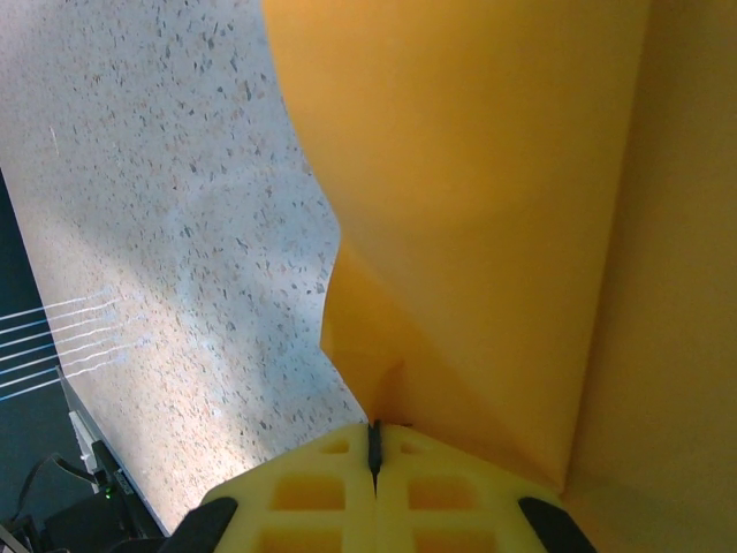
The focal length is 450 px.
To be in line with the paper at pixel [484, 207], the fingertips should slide 1.7 cm to the right.
